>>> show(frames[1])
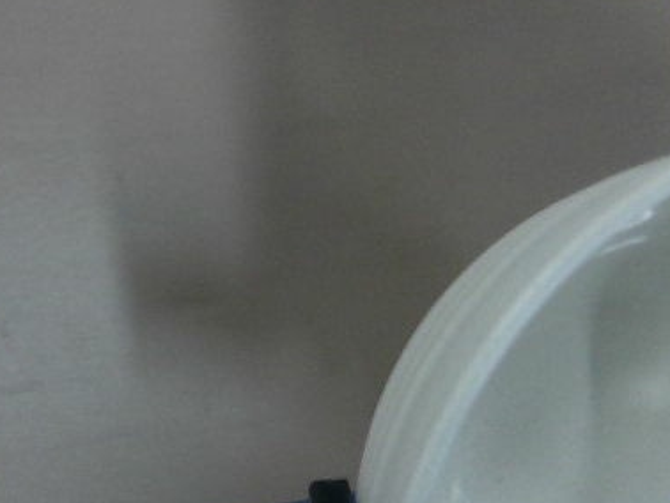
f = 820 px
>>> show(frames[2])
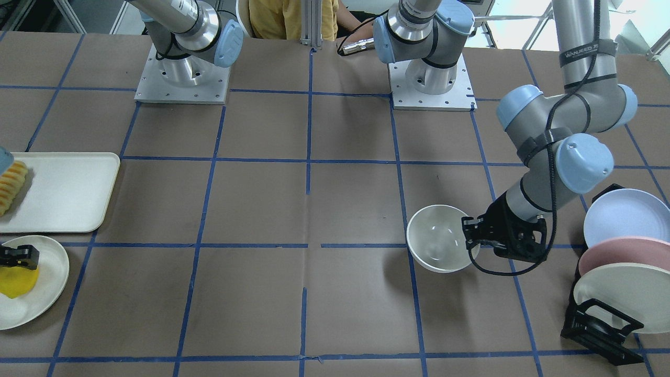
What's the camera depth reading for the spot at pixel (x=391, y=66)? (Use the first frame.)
About 0.223 m
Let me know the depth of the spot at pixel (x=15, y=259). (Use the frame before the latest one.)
About 0.211 m
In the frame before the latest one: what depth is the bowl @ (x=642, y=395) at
About 0.216 m
